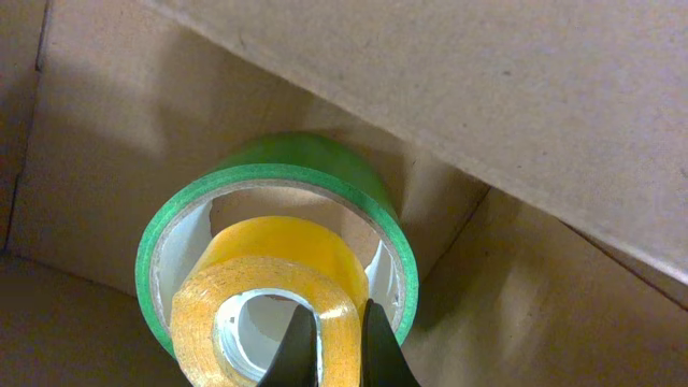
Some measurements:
Input: Where in the image do you see the yellow roll, and how far from the camera (in m)? Not visible? Then just say 'can't see it'.
Output: 269,268, 0.077 m
Input: At which pixel can you see a green roll, and how far away, in m? Not visible? Then just say 'can't see it'.
Output: 273,171, 0.096 m
Input: Work out how far the spot at 91,327 is from the camera's viewpoint. Measure in m.
Output: 0.154
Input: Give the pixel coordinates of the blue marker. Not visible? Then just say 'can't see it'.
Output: can't see it
Input: What's the depth of the spot at 226,177 in this frame? Measure in m.
Output: 0.097
